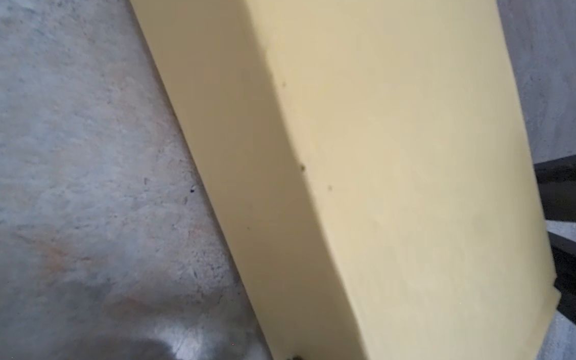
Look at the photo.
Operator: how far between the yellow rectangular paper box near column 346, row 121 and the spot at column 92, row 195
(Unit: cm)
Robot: Roughly 6.5 cm.
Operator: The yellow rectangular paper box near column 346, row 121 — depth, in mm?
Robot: The yellow rectangular paper box near column 346, row 121 sits about 78 mm away.
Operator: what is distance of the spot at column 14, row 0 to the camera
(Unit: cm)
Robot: It's about 7.3 cm away.
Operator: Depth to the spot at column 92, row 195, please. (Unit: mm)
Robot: 82 mm, roughly.
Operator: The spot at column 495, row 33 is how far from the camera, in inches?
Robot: Close to 5.1 in.
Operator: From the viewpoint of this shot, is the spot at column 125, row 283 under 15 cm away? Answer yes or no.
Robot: Yes.
